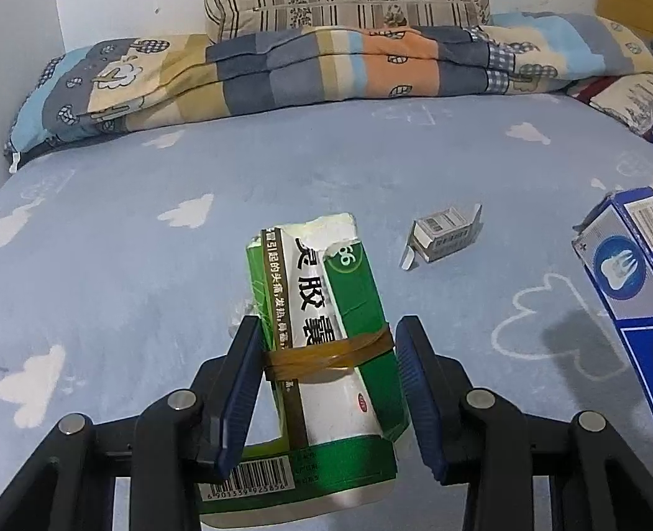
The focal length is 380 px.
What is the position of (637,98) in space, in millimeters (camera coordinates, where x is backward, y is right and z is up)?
(-617, 746, 374)

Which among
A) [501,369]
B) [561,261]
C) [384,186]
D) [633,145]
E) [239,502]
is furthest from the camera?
[633,145]

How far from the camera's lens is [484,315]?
308 mm

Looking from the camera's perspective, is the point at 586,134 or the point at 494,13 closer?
the point at 586,134

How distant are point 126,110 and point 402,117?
1.917 feet

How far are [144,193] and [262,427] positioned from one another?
42.3 centimetres

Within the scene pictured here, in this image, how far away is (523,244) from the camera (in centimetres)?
37.3

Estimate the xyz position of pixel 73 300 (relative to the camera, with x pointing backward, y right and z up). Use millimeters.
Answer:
(-357, -280, -46)

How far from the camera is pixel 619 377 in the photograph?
0.775 feet

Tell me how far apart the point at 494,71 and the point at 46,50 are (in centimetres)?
126.5

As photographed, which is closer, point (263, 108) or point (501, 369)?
point (501, 369)

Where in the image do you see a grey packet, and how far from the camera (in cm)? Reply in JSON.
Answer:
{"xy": [442, 235], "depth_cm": 34.0}

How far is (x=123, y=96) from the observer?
67.5 cm

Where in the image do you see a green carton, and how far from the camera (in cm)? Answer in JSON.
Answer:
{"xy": [321, 334], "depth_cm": 11.1}

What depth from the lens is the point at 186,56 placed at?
0.712 m

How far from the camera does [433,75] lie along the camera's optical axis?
2.391 ft

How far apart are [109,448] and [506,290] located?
33.7 centimetres

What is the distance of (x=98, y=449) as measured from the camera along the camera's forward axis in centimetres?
6.5

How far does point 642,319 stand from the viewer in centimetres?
11.7
